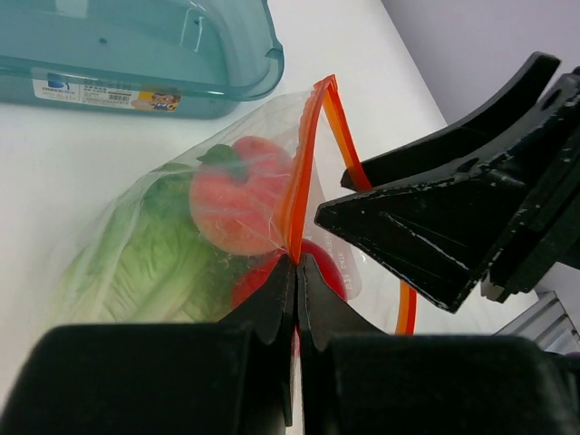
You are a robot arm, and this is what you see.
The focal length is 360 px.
Q: Estimate depth: the spot at <217, 179>. Tell me briefly.
A: About 21.2 centimeters.
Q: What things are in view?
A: Clear bag, red and green produce, teal bin, black gripper
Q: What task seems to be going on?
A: Handling a zip bag of produce
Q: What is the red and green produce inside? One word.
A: Bag
Q: Depth reading at the spot at <123, 106>? Tell me briefly.
A: About 35.3 centimeters.
Q: Now determine: the spot at <328, 19> or the orange zip strip near <304, 172>, which is farther from the camera? Answer in a sentence.
A: My answer is the spot at <328, 19>.
